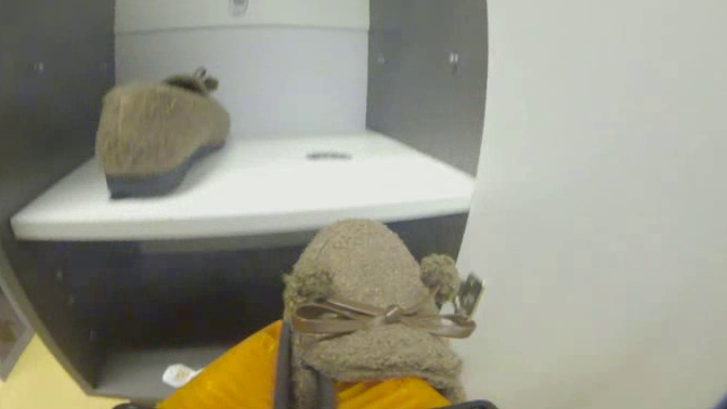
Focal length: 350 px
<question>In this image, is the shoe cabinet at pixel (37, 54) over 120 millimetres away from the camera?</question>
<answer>Yes.</answer>
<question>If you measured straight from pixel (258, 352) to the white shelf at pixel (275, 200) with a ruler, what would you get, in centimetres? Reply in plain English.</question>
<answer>The Euclidean distance from pixel (258, 352) to the white shelf at pixel (275, 200) measures 13.1 centimetres.</answer>
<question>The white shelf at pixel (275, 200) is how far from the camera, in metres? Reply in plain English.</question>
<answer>The white shelf at pixel (275, 200) appears at a camera distance of 0.224 metres.</answer>
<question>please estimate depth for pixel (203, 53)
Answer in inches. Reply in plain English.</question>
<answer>From the viewpoint of this photo, pixel (203, 53) is 14.5 inches away.</answer>
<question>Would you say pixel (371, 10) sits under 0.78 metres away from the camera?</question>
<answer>Yes.</answer>
